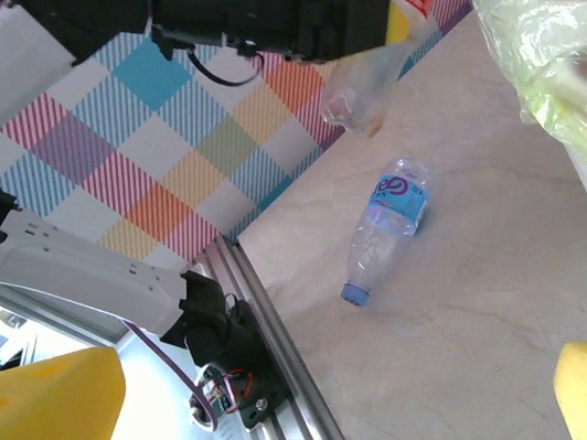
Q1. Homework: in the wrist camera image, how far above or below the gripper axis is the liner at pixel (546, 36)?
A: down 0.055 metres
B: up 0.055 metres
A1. B

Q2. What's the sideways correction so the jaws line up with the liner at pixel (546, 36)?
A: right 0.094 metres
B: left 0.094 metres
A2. A

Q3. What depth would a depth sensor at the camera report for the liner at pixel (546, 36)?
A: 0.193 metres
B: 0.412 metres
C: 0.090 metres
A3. A

